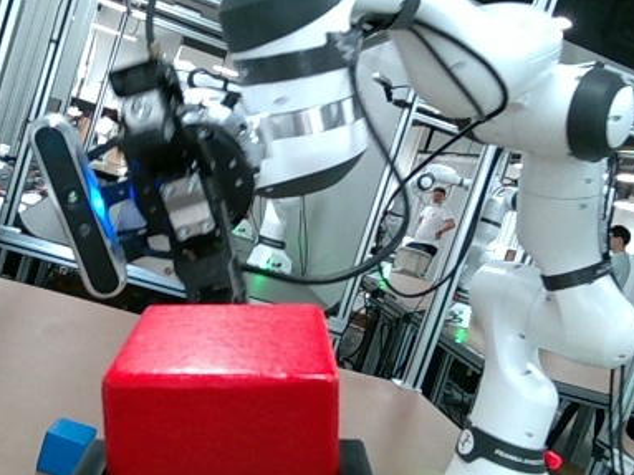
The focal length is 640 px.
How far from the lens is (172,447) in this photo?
5.30 inches

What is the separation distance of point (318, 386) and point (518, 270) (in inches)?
35.41

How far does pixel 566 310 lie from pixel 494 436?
0.723 feet

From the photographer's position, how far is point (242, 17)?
1.515 ft

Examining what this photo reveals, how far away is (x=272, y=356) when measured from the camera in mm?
147

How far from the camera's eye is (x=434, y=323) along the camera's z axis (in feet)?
5.62

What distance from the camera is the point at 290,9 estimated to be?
45.9 centimetres

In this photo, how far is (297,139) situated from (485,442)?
0.68 m

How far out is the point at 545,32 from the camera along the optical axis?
0.63 metres

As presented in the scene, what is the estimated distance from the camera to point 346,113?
0.48m

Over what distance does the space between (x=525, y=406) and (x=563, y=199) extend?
1.066 ft

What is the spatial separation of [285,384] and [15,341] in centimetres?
110.9

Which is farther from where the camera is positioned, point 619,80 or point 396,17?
point 619,80

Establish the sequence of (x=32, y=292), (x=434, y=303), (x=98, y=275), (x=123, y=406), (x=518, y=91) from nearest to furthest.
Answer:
(x=123, y=406)
(x=98, y=275)
(x=518, y=91)
(x=32, y=292)
(x=434, y=303)

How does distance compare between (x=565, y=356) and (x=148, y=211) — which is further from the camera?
(x=565, y=356)

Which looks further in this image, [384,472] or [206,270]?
[384,472]

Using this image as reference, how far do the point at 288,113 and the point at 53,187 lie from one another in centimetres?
17.8

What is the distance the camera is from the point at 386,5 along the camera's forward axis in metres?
0.53

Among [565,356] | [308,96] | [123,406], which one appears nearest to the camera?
[123,406]

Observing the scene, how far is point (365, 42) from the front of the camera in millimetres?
547

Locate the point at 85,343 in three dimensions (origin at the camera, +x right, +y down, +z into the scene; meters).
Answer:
(-0.449, 0.205, 1.210)

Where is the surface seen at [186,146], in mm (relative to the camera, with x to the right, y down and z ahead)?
(-83, -57, 399)

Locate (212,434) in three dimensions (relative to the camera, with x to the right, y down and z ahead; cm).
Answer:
(-2.2, 4.2, 13.5)
